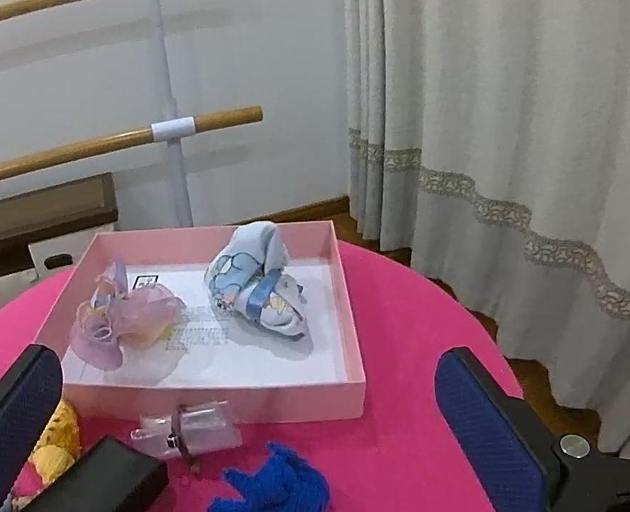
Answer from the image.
**Question:** Which one's nearer, the pink box near (287, 401) or the pink desk near (410, 336)?
**Answer:** In the comparison between the pink box near (287, 401) and the pink desk near (410, 336), the closer to the camera is the pink box.

**Question:** How far does the surface at (301, 508) lie from the point of view of this shot, in centimeters?
**Answer:** The depth of the surface at (301, 508) is 24.6 centimeters.

**Question:** Where along the depth axis is the surface at (14, 24), counting from the camera, in centimeters?
**Answer:** Looking through the camera, the surface at (14, 24) is about 110.3 centimeters away.

**Question:** Does the surface at (78, 96) lie farther from the camera than the surface at (608, 63)? Answer yes or no.
**Answer:** yes

**Question:** Which lies at a shorter distance from the camera: the surface at (235, 311) or the surface at (248, 18)?
**Answer:** Of the surface at (235, 311) and the surface at (248, 18), nearest the camera position is the surface at (235, 311).

**Question:** how about the surface at (47, 108), is it farther than 270 centimeters from the camera
Answer yes or no.
**Answer:** no

**Question:** Distance, the pink box near (287, 401) to the pink desk near (410, 336), in centimeters?
**Answer:** In the real scene, the pink box near (287, 401) and the pink desk near (410, 336) are separated by 15.4 centimeters, point to point.

